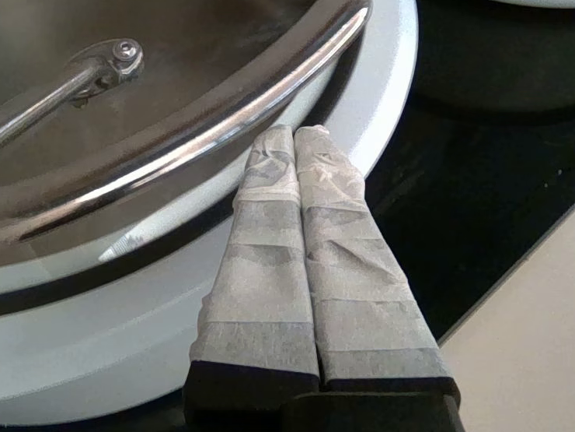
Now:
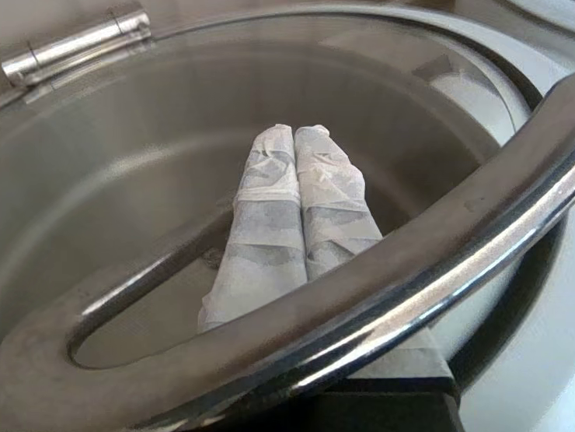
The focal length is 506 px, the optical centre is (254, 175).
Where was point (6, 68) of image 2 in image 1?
out of view
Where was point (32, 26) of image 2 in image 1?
out of view
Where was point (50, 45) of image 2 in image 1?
out of view
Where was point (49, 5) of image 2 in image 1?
out of view
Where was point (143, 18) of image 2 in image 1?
out of view
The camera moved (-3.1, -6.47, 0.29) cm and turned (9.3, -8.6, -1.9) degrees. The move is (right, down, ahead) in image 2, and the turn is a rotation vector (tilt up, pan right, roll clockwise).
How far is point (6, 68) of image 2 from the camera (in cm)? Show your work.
Match in image 1: out of view, so can't triangulate
Depth ≈ 34.2 cm
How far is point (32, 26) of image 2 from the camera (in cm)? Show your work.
Match in image 1: out of view, so can't triangulate
Depth ≈ 38.9 cm
